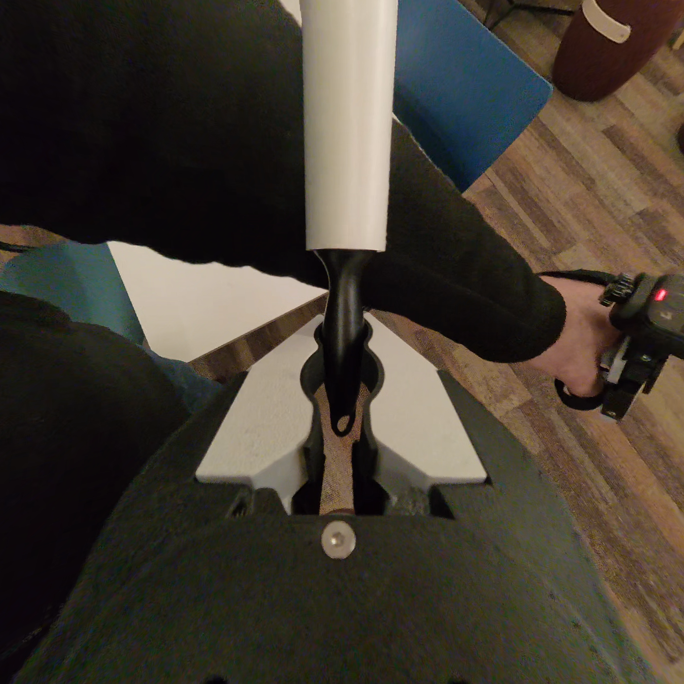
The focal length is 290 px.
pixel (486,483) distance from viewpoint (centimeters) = 6.3
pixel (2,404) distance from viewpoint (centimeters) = 12.8
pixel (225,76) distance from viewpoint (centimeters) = 11.1
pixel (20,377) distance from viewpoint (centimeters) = 14.1
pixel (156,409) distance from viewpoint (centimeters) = 27.0
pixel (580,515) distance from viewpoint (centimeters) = 115.0
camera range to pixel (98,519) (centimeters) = 15.3
